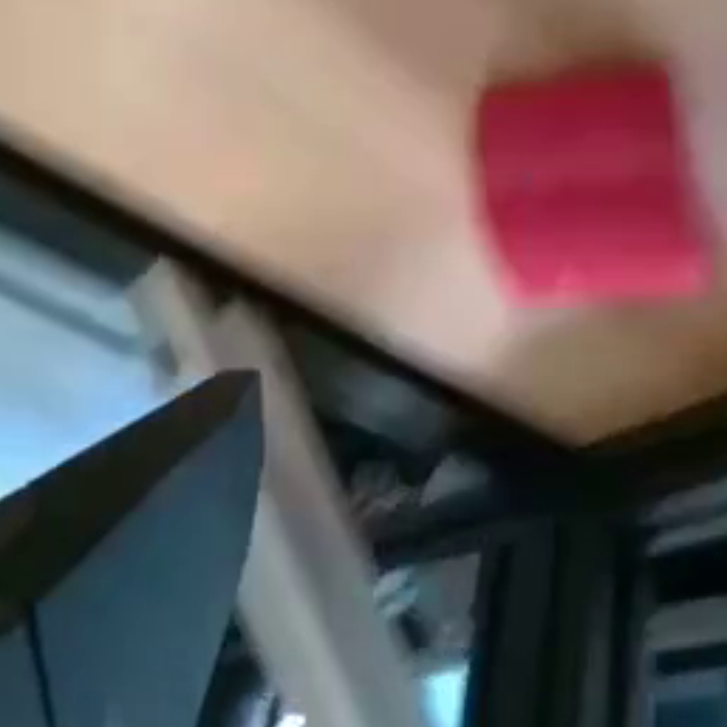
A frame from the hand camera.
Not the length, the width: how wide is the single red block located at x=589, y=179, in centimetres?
3.0

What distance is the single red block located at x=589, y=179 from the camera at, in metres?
0.129

